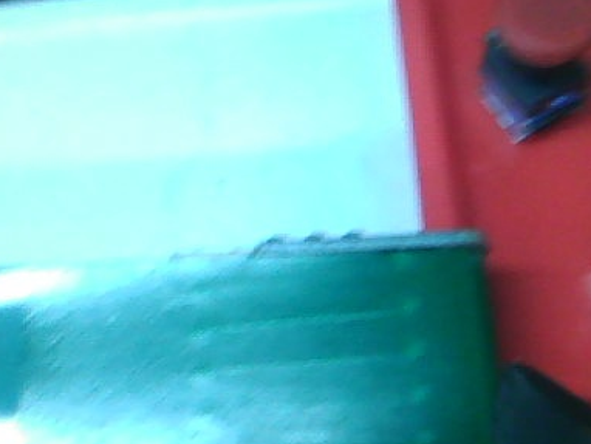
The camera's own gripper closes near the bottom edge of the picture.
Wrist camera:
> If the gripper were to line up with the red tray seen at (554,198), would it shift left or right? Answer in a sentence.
It's right for the red tray seen at (554,198).
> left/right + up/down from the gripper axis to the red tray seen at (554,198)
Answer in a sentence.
To center the red tray seen at (554,198) on the tool axis, the gripper moves 5.3 in to the right and 1.3 in down.
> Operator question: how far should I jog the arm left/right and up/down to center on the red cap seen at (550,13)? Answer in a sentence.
Correction is 4.4 in to the right and 1.8 in up.
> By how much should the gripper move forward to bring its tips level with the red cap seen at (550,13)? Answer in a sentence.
It's 7.3 in.
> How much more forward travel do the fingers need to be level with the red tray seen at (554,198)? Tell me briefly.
The red tray seen at (554,198): 8.3 in.
